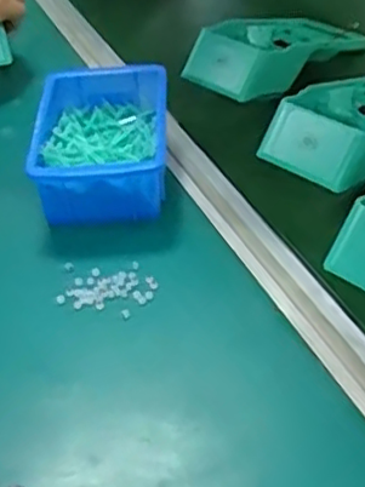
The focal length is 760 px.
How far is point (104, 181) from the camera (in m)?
0.554
